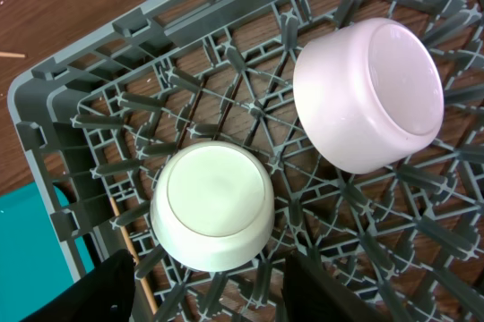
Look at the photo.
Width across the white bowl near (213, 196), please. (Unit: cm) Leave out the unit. 10.0
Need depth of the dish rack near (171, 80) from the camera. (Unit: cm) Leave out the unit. 25.2
